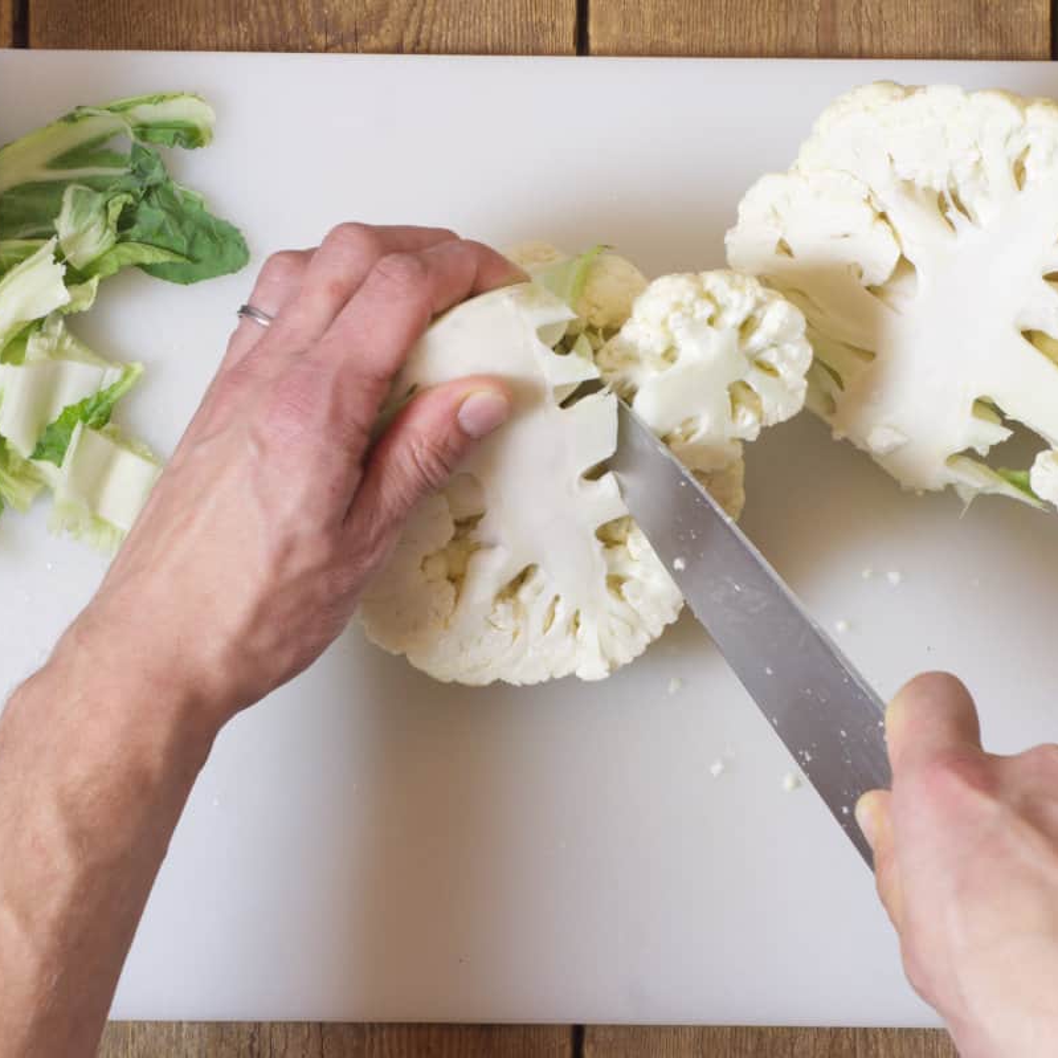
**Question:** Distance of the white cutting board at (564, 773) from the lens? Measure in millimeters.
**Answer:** 692

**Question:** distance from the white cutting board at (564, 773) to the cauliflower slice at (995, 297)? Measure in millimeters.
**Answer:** 201

